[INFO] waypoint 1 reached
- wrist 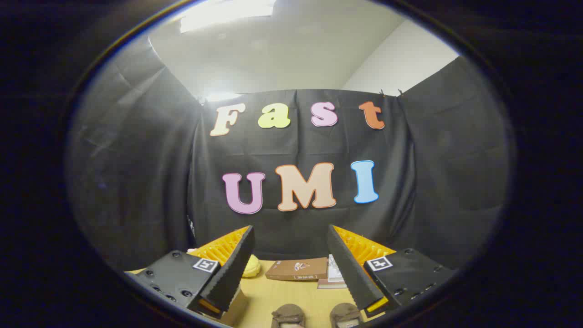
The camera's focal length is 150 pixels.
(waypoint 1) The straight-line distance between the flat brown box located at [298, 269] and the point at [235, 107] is 140 cm.
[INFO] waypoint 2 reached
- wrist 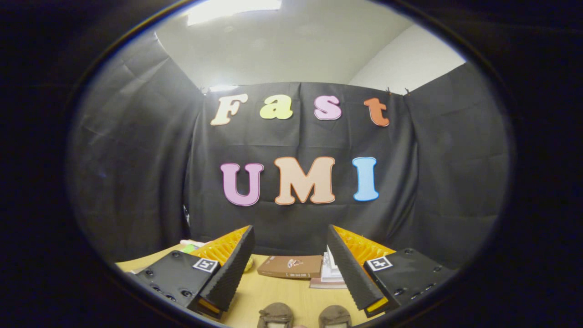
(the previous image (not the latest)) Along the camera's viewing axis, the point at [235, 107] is 113 cm out.
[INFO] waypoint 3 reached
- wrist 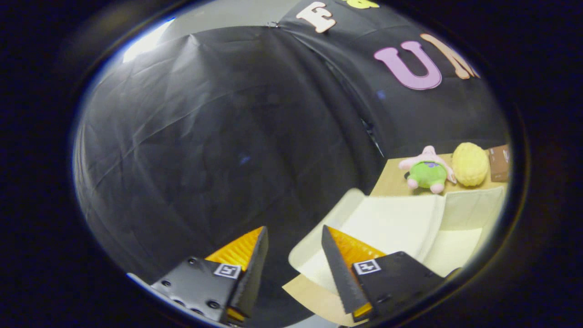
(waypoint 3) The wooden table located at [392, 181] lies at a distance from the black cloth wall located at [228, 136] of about 59 cm.
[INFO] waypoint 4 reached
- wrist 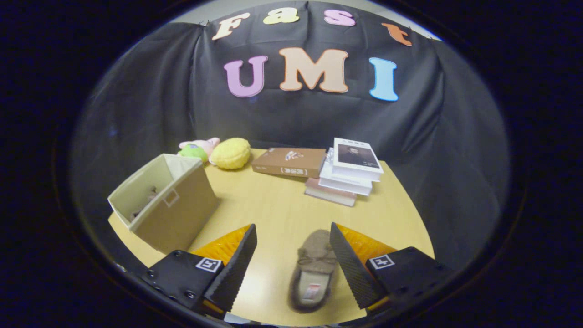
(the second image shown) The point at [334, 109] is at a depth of 97 cm.
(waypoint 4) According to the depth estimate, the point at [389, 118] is 64 cm from the camera.
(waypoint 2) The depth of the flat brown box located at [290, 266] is 51 cm.
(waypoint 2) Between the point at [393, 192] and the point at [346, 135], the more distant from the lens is the point at [346, 135].
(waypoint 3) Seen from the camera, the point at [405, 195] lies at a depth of 39 cm.
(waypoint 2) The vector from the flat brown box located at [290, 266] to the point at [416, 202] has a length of 92 cm.
